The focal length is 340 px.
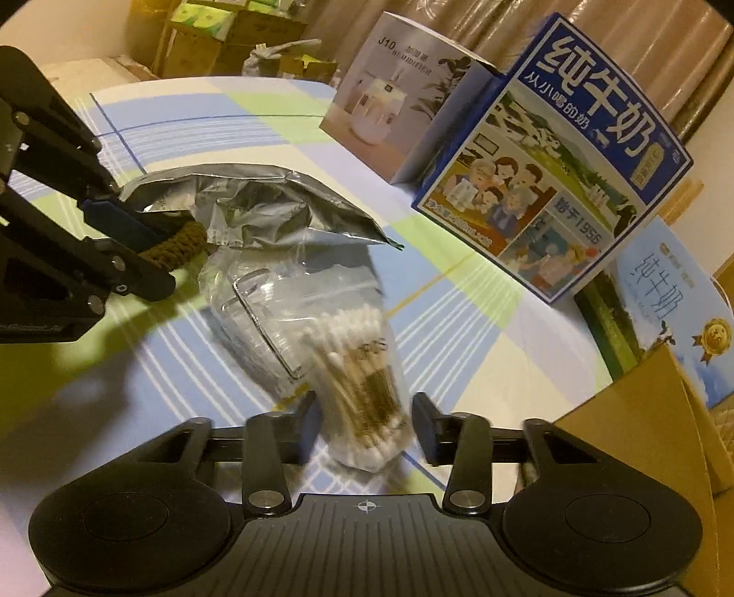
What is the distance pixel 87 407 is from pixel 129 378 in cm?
2.6

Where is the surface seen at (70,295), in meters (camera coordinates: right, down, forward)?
(-0.091, -0.007, 0.076)

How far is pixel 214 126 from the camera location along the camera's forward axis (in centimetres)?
29.3

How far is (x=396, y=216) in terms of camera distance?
13.38 inches

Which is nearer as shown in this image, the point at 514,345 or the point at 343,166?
the point at 514,345

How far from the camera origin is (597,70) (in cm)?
21.1

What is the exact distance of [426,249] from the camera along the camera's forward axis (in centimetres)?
32.9

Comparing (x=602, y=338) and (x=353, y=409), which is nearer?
(x=353, y=409)

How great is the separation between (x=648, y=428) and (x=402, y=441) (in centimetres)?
13.1

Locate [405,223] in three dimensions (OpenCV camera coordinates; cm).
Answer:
(3.9, -9.5, 33.9)

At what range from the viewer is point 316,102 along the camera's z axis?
461mm

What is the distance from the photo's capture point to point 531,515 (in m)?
0.049

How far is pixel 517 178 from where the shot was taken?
0.316 m

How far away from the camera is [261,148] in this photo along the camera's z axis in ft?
0.996

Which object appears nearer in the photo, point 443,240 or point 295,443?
point 295,443

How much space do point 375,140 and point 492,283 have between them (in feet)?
0.694

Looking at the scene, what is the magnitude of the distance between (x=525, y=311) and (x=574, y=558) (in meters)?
0.352
